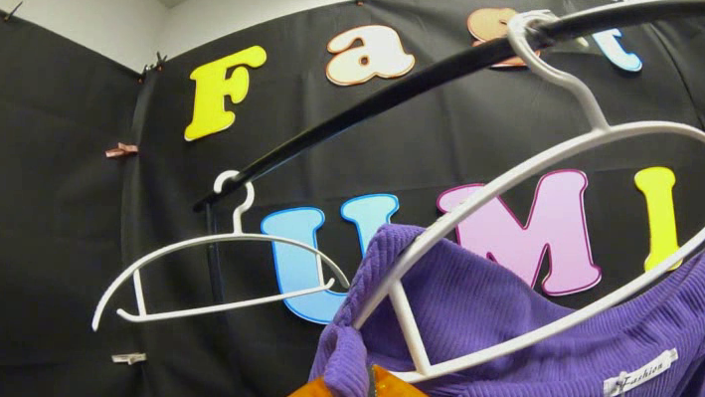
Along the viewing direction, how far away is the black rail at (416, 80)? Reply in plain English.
The camera sees the black rail at (416, 80) at a depth of 20.1 centimetres.
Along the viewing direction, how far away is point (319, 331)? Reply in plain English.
The camera sees point (319, 331) at a depth of 66.7 centimetres.
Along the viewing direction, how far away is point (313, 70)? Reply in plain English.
The camera sees point (313, 70) at a depth of 82.0 centimetres.
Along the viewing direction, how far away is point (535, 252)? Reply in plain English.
The camera sees point (535, 252) at a depth of 56.9 centimetres.
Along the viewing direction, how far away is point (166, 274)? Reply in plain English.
The camera sees point (166, 274) at a depth of 78.8 centimetres.
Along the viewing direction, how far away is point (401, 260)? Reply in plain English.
The camera sees point (401, 260) at a depth of 14.9 centimetres.
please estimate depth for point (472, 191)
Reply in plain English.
The range from the camera to point (472, 191) is 65.0 centimetres.
